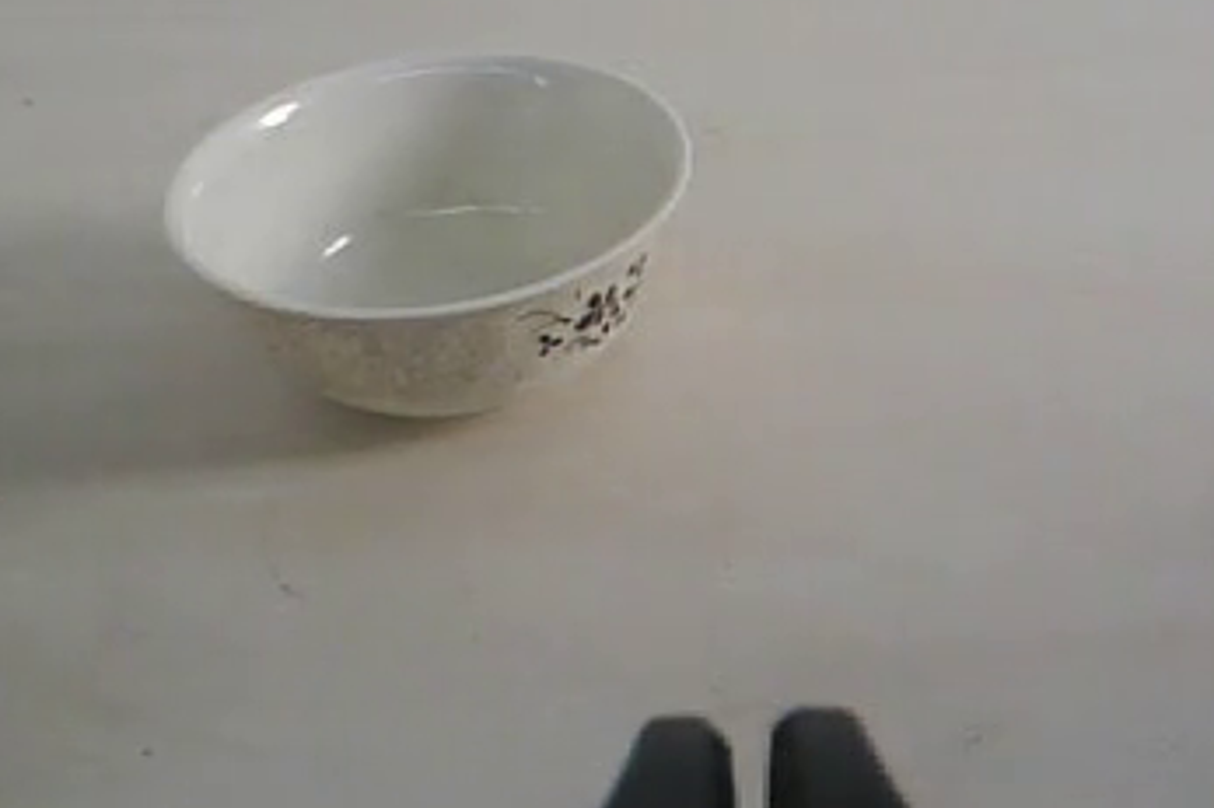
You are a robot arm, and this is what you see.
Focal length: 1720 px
[INFO] the white bowl grip opening: 11.0 centimetres
[INFO] the white bowl range from camera: 47.3 centimetres
